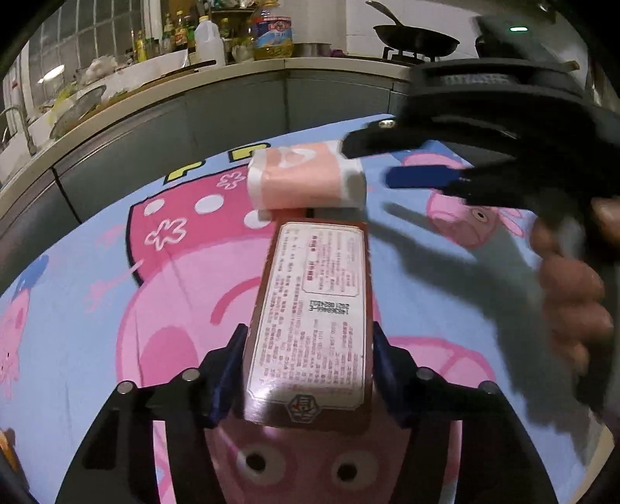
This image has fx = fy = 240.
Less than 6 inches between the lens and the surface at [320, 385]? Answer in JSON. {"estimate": true}
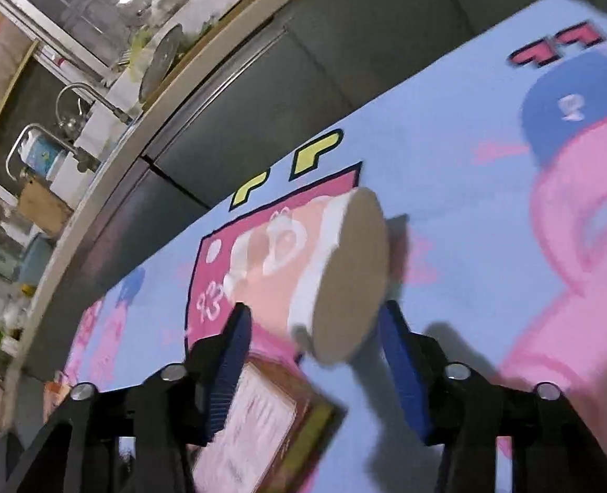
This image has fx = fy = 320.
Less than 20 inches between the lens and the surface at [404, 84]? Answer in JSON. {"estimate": true}
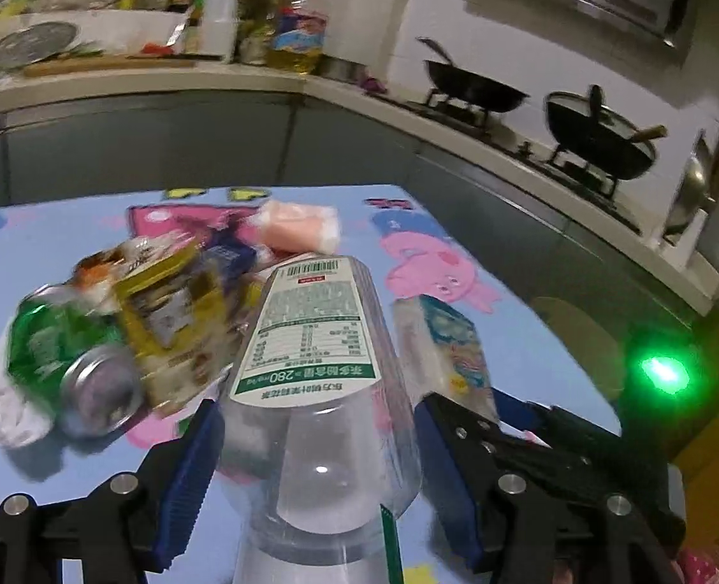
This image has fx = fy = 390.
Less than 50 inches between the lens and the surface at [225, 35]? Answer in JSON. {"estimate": true}
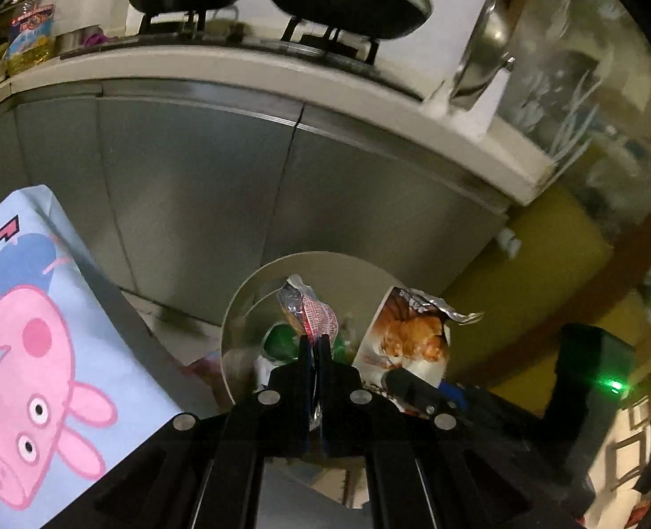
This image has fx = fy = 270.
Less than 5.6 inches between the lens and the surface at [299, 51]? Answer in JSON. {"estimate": false}
